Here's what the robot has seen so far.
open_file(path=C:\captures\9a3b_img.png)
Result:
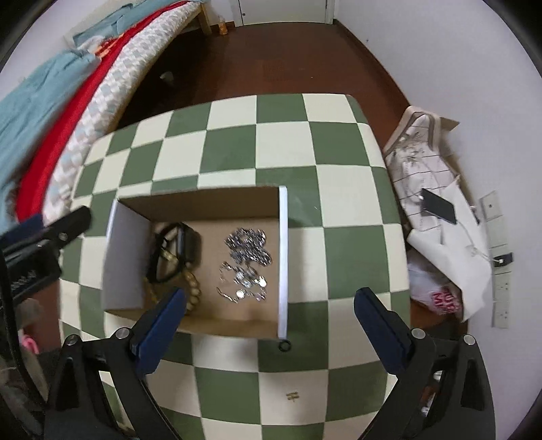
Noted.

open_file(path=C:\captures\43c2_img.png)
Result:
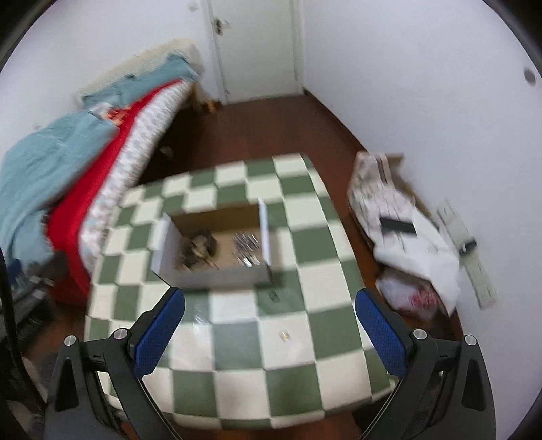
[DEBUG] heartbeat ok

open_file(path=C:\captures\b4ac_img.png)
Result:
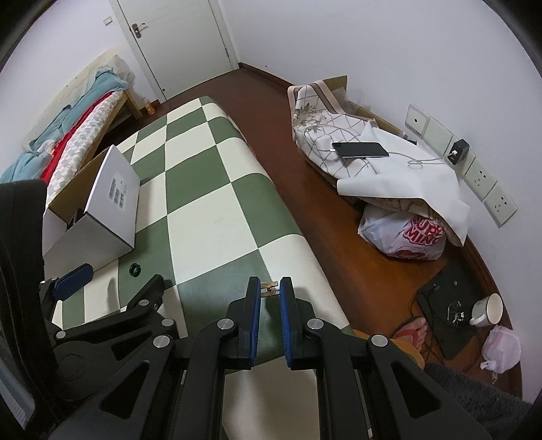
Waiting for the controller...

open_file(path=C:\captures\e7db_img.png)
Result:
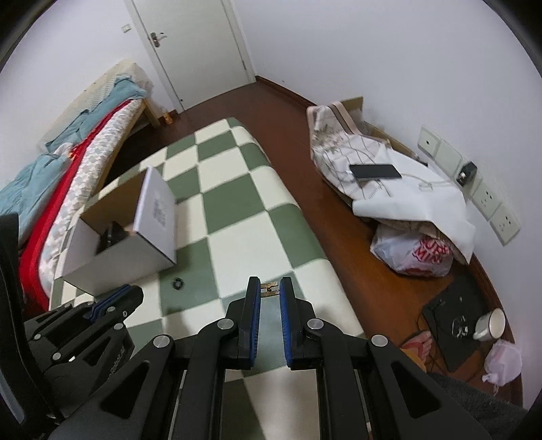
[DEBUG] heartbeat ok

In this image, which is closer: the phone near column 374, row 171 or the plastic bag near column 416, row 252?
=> the plastic bag
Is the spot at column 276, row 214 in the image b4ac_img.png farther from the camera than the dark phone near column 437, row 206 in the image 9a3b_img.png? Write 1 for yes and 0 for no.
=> 0
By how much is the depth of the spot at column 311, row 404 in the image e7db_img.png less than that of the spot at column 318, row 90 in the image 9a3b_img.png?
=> 748mm
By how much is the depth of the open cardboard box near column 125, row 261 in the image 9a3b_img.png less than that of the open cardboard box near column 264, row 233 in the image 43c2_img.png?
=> 117mm
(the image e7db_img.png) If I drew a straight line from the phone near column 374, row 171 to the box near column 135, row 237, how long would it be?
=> 599mm
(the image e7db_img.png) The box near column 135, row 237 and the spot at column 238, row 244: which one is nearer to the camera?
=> the box near column 135, row 237
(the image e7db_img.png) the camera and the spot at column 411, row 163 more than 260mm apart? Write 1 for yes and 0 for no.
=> 1
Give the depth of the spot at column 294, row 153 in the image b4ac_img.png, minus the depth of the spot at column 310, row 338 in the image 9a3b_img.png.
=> 662mm
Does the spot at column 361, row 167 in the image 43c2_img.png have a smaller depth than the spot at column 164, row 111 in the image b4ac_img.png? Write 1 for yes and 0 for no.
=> 1
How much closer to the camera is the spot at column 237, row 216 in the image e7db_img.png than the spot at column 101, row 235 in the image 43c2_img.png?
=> 200mm
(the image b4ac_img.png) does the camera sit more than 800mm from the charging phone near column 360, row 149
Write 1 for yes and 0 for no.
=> 0
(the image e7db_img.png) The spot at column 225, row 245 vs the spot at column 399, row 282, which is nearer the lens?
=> the spot at column 225, row 245
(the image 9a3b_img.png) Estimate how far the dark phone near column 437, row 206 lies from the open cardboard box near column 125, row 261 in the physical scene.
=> 699mm
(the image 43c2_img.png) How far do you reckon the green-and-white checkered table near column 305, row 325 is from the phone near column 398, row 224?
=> 575mm
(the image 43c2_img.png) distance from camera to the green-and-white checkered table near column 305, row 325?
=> 289mm
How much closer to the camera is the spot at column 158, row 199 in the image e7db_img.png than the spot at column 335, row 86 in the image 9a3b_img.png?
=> 647mm
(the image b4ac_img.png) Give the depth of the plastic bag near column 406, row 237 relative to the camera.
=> 433mm
